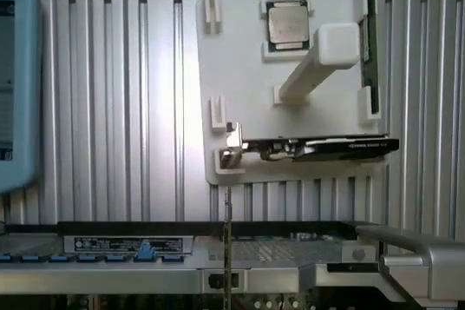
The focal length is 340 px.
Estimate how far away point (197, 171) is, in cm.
39.0
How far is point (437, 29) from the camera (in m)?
0.387
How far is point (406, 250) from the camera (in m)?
0.255
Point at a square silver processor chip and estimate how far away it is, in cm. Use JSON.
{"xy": [288, 17], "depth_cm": 36.4}
